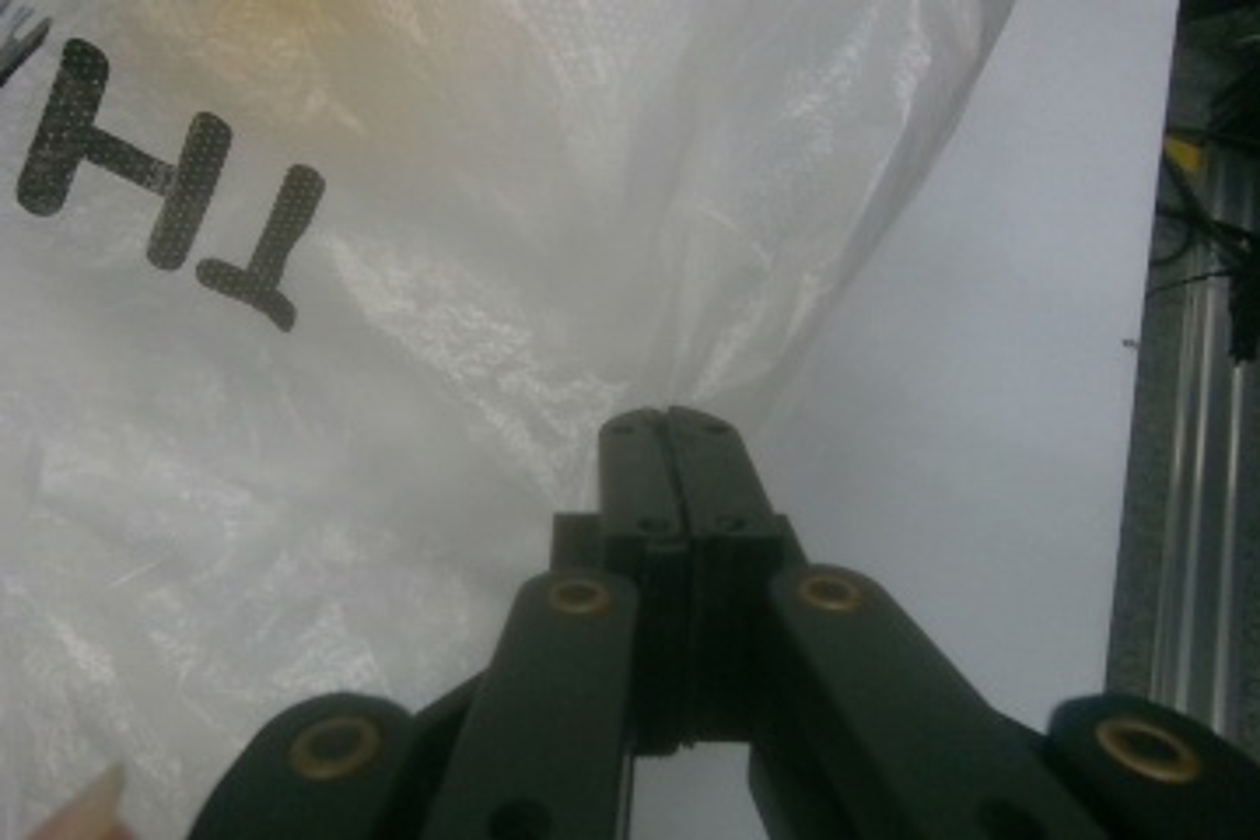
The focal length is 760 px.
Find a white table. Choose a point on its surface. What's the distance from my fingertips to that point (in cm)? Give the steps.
Where the fingertips would meet: at (654, 464), depth ≈ 11.2 cm
White table: at (1009, 351), depth ≈ 17.1 cm
Forward = object depth − fingertip depth = 17.1 − 11.2 = 5.9 cm
Right of the fingertips ≈ 8.5 cm
Down from the fingertips ≈ -2.2 cm
Distance = √(forward² + right² + down²) = √(5.9² + 8.5² + (-2.2)²) = 10.6 cm
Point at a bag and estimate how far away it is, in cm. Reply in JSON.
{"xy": [379, 264], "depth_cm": 17.3}
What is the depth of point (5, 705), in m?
0.135
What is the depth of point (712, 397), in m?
0.164
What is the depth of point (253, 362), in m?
0.168
